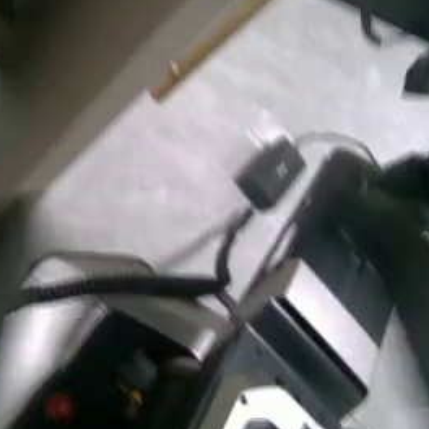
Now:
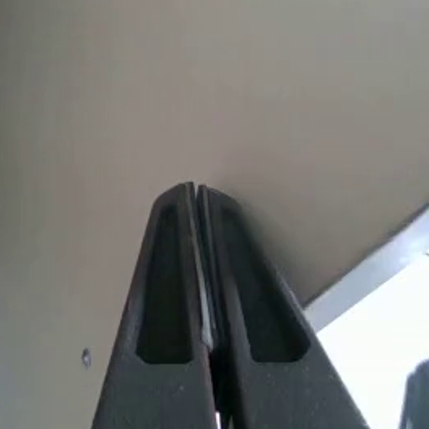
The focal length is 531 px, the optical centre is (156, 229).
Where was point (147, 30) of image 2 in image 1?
out of view
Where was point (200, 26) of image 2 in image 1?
out of view
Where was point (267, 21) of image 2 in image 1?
out of view
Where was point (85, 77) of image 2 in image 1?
out of view
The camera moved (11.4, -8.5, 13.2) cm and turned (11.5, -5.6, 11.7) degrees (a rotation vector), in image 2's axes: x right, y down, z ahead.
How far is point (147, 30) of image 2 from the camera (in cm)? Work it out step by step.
Match in image 1: out of view, so can't triangulate
Depth ≈ 17.6 cm
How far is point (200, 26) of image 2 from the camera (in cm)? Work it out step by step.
Match in image 1: out of view, so can't triangulate
Depth ≈ 15.2 cm
